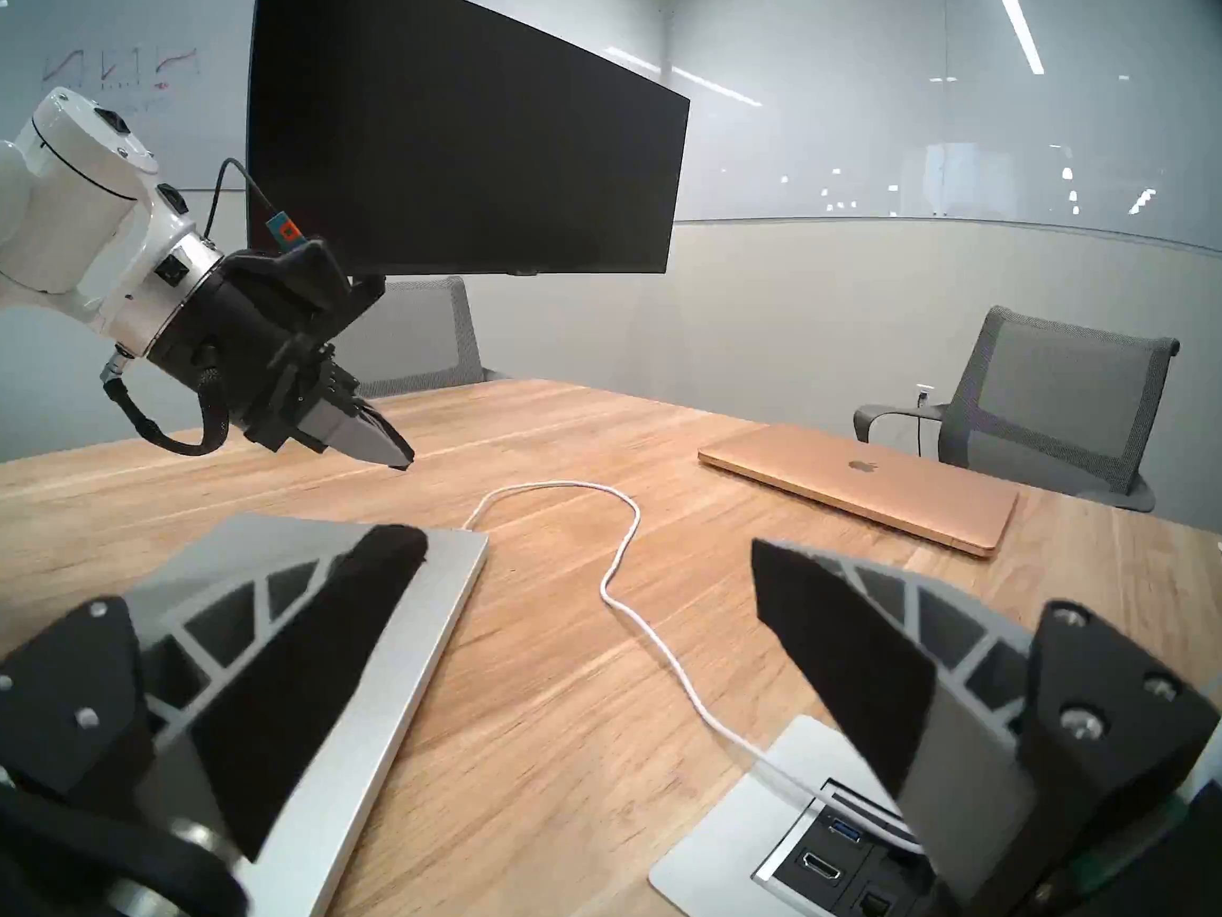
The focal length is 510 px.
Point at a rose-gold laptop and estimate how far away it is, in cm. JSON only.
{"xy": [955, 506], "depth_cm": 44.7}
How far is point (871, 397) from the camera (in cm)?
221.9
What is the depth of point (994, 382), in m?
1.051
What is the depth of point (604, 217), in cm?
93.6
